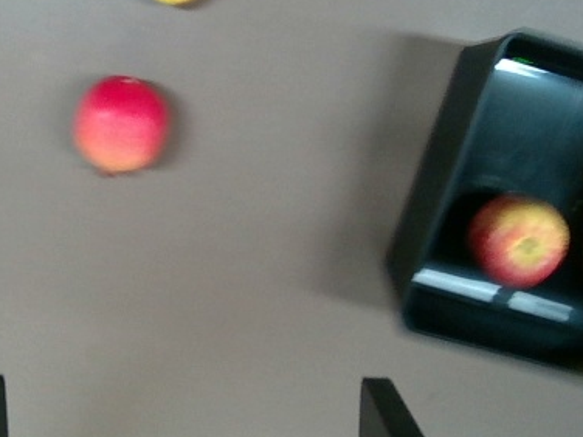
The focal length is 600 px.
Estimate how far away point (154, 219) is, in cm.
56.4
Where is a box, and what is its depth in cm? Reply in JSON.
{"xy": [537, 113], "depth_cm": 52.7}
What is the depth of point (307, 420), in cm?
60.9
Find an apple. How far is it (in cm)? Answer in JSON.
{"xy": [517, 233], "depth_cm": 48.3}
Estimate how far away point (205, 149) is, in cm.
54.6
